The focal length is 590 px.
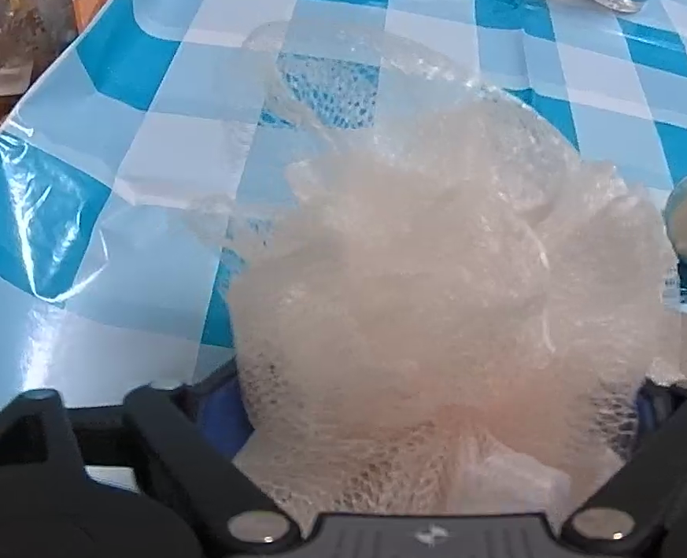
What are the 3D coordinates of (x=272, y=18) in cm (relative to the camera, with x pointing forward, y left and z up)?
(31.5, 4.5, 14.9)

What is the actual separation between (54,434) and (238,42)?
26.7cm

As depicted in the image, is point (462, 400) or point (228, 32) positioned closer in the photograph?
point (462, 400)

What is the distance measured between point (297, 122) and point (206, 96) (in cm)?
5.2

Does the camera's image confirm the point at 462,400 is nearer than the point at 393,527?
No

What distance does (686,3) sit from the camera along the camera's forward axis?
39.8 cm

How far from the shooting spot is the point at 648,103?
1.031 feet

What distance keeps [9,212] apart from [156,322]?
72mm

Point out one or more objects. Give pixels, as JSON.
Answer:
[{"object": "mesh bath puff", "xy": [446, 285]}]

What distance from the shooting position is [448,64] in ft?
1.009

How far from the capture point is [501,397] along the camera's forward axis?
12.7 centimetres

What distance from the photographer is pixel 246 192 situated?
0.250m

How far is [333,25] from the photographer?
31.7 cm

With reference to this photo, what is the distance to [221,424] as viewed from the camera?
0.119 meters

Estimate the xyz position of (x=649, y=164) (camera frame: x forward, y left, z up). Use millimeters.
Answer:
(285, -167, 61)

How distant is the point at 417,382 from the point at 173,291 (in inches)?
4.98

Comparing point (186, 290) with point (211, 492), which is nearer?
point (211, 492)

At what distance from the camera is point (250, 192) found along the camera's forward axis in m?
0.250
